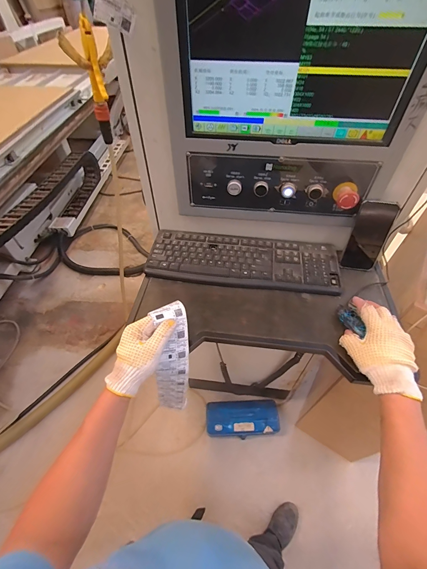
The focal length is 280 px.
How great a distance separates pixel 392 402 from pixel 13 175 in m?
2.466

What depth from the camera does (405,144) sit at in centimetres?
48.0

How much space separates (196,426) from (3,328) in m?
1.368

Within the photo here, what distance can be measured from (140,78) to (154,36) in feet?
0.227

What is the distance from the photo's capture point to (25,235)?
6.815 feet

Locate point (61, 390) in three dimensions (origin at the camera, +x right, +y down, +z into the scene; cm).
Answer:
(-81.9, 57.4, 149.5)

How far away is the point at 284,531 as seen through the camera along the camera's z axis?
115.3 centimetres

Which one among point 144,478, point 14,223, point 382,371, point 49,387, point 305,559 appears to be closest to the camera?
point 382,371

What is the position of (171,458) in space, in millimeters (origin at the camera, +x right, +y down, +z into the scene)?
(-208, 855, 1363)

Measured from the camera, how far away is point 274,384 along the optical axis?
4.624 feet

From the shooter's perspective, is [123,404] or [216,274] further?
[216,274]

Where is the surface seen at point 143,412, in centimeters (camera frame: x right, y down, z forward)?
(-38.5, 70.3, 152.2)

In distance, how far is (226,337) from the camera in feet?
1.767

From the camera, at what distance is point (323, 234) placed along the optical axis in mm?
687

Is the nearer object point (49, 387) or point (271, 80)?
point (271, 80)

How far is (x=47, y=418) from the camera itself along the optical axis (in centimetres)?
145.4

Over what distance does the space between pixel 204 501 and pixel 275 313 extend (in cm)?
117.7

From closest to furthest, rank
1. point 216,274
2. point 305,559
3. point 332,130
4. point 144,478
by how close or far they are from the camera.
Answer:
point 332,130
point 216,274
point 305,559
point 144,478

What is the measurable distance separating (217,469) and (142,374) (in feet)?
3.862

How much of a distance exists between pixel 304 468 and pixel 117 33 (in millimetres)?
1642

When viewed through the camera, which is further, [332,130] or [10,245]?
[10,245]

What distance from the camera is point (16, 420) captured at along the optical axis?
140.1 cm

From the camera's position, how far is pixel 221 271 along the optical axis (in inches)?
24.82
